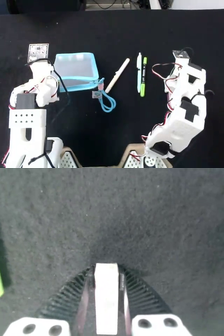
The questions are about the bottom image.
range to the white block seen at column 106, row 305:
0.121 m
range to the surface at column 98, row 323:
0.129 m
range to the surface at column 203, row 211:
0.091 m
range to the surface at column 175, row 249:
0.103 m
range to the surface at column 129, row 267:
0.111 m
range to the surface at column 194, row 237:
0.098 m
